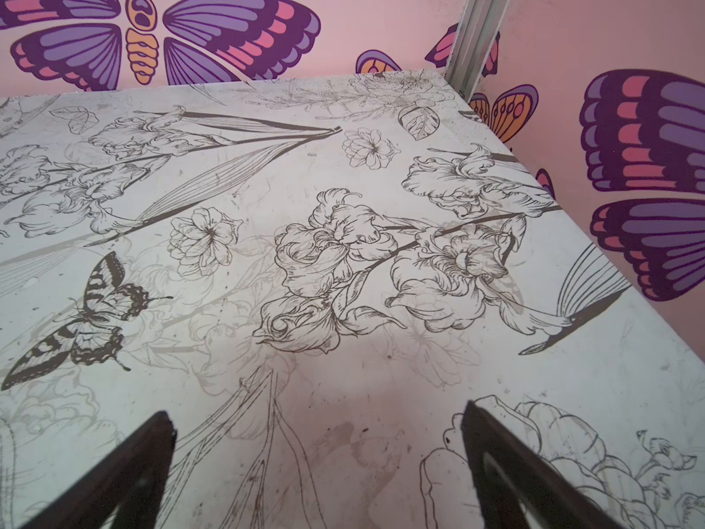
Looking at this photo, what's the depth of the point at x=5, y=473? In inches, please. about 4.8 in
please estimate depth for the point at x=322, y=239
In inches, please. about 8.8 in
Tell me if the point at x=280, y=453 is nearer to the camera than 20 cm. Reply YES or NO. YES
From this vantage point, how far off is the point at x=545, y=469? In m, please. about 0.076 m
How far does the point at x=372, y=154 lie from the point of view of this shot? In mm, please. about 291 mm
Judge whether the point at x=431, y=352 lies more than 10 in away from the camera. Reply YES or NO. NO
